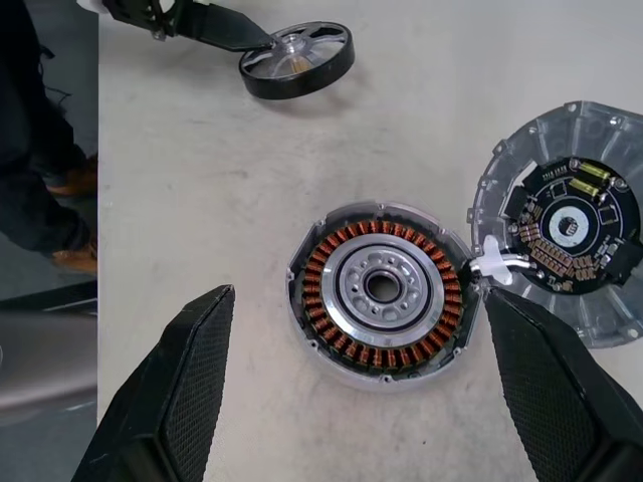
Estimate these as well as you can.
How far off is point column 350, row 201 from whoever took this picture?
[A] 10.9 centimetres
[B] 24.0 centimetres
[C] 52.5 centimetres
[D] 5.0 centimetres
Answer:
[B]
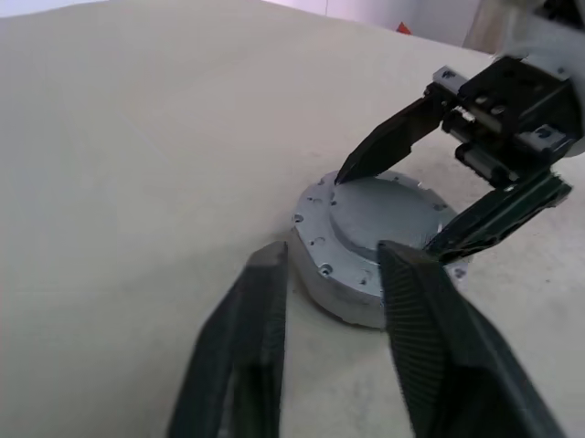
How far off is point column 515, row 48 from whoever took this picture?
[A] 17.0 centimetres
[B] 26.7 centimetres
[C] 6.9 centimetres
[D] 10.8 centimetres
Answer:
[A]
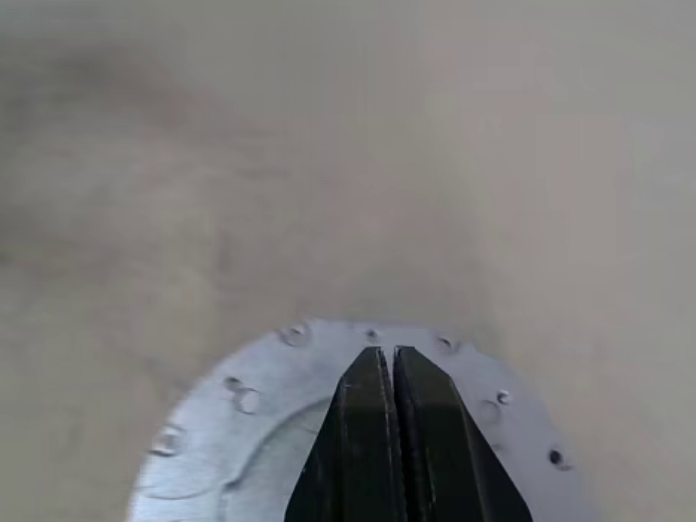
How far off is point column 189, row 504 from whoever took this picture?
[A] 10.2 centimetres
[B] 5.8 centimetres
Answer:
[A]
